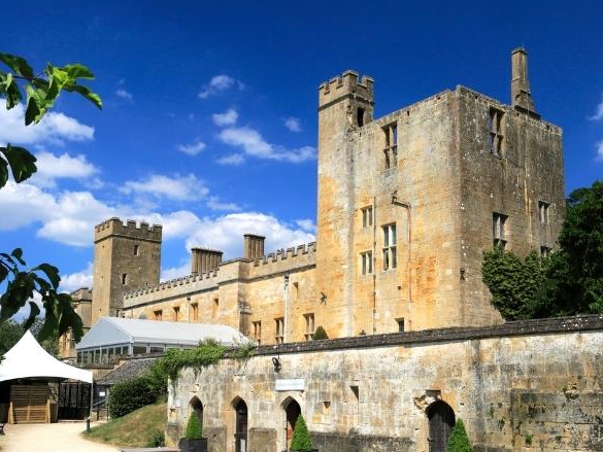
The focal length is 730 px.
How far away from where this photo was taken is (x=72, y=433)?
3245 centimetres

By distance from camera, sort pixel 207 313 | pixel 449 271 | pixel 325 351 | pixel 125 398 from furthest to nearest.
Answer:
pixel 207 313 → pixel 125 398 → pixel 449 271 → pixel 325 351

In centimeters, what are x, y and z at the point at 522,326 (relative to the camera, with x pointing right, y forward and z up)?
(460, 1499, -211)

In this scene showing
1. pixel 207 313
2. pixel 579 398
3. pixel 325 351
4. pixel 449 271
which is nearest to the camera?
pixel 579 398

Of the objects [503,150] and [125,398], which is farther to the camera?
[125,398]

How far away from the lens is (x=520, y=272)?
90.7 ft

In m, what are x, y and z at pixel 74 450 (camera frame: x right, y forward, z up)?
(-8.02, 26.57, -7.99)

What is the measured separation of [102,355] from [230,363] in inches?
1001

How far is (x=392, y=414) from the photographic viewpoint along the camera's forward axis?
710 inches

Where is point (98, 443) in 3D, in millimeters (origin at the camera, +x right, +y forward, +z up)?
(-7848, 28996, -8452)

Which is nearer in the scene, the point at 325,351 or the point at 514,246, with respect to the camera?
the point at 325,351

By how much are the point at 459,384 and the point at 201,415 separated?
12384mm

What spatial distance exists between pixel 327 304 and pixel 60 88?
29.3 meters

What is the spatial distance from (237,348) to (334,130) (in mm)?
12771

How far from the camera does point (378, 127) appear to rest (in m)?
31.1

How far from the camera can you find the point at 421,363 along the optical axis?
17.4 meters

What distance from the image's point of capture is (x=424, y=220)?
2838 cm

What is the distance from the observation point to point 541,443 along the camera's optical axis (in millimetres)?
14157

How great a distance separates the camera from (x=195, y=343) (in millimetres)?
45115

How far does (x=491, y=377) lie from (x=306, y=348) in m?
7.00

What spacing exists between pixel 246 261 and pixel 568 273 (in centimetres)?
2417

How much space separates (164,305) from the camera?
5435 centimetres
